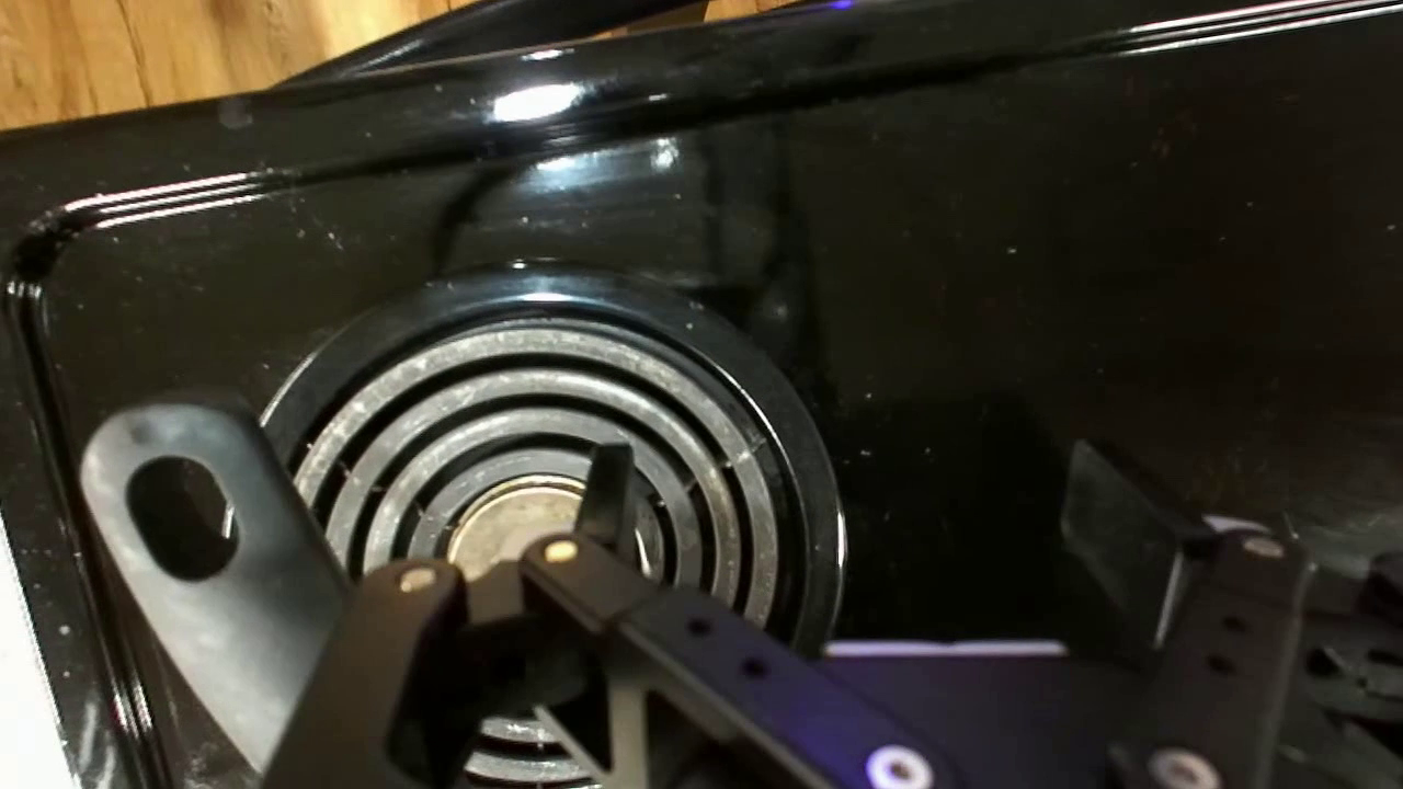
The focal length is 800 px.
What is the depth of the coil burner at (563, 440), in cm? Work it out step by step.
Actual size ~ 16.7 cm
Edges: (279, 395), (832, 483)
Size in the image = sqrt((832 - 279)**2 + (483 - 395)**2) = 560 px
Depth = focal length * actual size / size in the image = 800 * 16.7 / 560 = 23.9 cm
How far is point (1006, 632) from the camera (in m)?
0.27
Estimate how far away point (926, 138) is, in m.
0.25
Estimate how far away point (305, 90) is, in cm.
22.4
